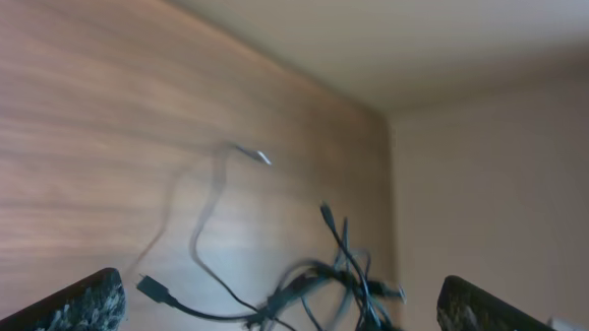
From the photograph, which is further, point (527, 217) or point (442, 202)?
point (442, 202)

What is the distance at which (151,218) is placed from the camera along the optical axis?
45.4cm

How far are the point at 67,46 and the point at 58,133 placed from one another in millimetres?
113

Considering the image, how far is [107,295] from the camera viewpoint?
0.085 metres

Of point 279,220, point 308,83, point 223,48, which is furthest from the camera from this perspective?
point 308,83

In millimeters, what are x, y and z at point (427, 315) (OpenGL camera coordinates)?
(382, -431, -943)

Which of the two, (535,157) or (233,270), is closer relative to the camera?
(233,270)

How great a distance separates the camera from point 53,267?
0.360m

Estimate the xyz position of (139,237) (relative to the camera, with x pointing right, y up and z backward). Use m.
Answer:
(-0.210, -0.097, -0.439)

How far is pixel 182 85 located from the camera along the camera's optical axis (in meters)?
0.523

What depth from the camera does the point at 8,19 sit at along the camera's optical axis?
0.362 m

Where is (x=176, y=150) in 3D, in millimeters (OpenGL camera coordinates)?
(-180, 22, -499)

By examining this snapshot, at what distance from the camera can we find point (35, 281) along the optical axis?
346 mm

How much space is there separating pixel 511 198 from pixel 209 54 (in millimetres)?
812

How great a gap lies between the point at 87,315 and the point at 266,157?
0.570 metres

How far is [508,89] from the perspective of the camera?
87.2cm

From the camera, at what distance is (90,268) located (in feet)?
1.273

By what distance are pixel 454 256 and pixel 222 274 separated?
0.691m

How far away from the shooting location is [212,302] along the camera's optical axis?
509 millimetres

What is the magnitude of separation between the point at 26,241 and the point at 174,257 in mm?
179

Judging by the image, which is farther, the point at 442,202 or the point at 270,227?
the point at 442,202

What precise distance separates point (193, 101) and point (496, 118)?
80.4 cm

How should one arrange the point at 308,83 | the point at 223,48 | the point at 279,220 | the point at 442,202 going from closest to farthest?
the point at 223,48 < the point at 279,220 < the point at 308,83 < the point at 442,202
